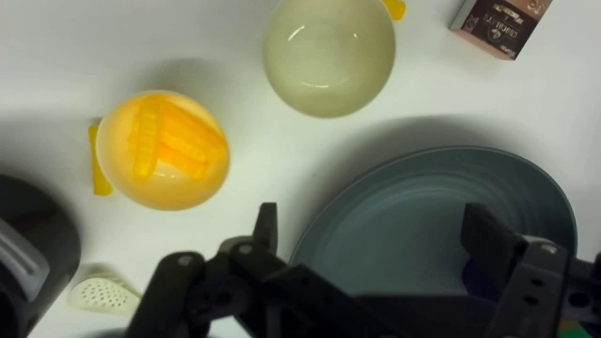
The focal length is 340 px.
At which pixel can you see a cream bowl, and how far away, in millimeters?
(328, 60), 243 millimeters

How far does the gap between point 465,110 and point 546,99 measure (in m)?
0.07

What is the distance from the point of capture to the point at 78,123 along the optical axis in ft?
0.79

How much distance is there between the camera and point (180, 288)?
0.10m

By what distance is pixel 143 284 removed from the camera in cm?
29.4

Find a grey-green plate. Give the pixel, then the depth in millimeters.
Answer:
(399, 206), 291 millimeters

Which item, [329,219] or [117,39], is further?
[329,219]

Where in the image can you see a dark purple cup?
(476, 282)

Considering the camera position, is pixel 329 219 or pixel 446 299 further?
pixel 329 219

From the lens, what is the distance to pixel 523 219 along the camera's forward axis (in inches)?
11.64

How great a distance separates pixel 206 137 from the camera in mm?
231

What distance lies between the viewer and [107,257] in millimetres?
281

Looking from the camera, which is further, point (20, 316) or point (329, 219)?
point (329, 219)

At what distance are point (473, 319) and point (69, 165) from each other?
271mm

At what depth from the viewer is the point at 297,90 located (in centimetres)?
24.8

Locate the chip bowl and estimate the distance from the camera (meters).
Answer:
(162, 193), 0.240 meters

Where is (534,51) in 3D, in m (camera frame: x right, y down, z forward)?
(0.174, -0.089, 0.259)

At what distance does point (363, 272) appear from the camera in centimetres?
31.1

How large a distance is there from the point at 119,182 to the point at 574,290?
0.24m

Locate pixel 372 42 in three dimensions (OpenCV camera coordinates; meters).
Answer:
(0.049, -0.089, 0.239)

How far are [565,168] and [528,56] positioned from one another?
0.11 m

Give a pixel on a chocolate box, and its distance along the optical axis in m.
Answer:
(502, 26), 0.229 m
